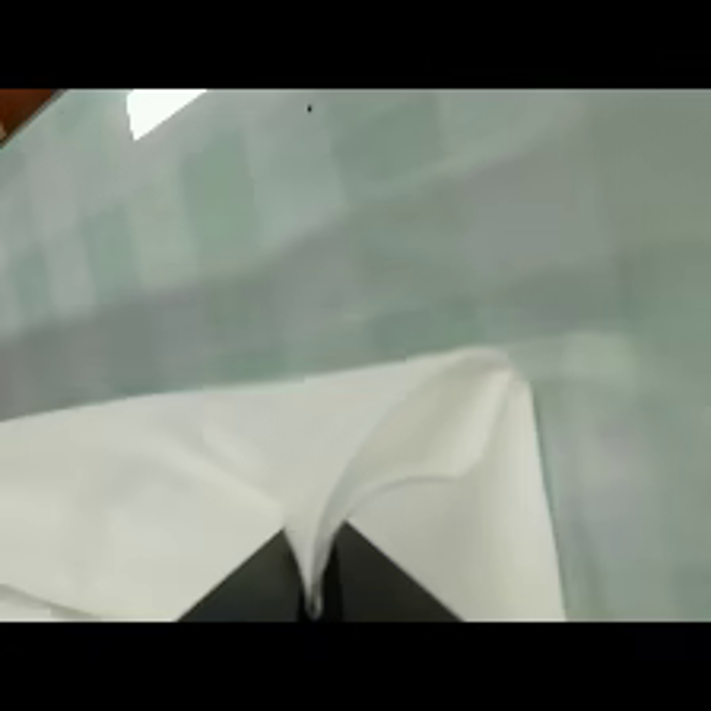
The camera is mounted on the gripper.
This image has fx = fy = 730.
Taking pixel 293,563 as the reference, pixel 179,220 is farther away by 14.6 cm.
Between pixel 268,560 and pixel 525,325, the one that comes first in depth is pixel 268,560.
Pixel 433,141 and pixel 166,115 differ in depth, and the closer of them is pixel 433,141.
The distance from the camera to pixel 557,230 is 19.3 cm.
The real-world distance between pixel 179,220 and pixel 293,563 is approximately 18.9 cm.
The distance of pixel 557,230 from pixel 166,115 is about 17.9 cm.
